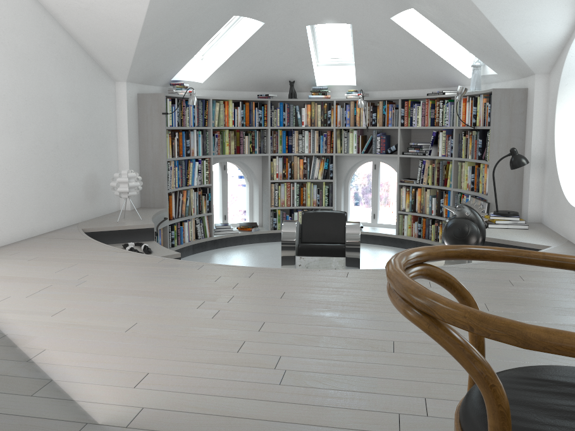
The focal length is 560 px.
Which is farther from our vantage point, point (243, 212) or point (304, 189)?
point (243, 212)

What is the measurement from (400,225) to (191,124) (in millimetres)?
3137

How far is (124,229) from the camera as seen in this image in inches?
216

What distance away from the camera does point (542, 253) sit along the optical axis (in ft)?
3.78

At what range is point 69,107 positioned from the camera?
5.40 m

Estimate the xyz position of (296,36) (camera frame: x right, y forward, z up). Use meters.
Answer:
(0.12, 7.11, 2.30)

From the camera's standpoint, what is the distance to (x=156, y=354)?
240 centimetres

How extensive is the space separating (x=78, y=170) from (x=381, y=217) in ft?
87.7

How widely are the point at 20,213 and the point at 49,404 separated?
321cm

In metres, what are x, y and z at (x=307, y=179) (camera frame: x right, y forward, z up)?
(0.29, 8.08, 0.52)

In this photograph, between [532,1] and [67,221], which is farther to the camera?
[67,221]

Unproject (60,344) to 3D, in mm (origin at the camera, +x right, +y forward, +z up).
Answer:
(-1011, 2501, -575)

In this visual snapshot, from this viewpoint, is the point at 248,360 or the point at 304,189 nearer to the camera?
the point at 248,360

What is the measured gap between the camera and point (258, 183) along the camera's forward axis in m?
8.30

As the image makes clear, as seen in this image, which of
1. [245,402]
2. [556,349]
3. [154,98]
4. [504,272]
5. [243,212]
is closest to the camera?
[556,349]

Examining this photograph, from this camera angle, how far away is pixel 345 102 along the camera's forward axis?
26.8 ft

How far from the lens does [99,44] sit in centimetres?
552

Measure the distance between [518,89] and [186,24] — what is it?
3.50m

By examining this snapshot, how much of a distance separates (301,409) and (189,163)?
5.52 metres

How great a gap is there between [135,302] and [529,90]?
4.57 meters

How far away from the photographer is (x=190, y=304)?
3.07 meters

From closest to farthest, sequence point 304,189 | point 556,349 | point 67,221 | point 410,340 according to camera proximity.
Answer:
point 556,349, point 410,340, point 67,221, point 304,189

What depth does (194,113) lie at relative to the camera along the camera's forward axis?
719 cm
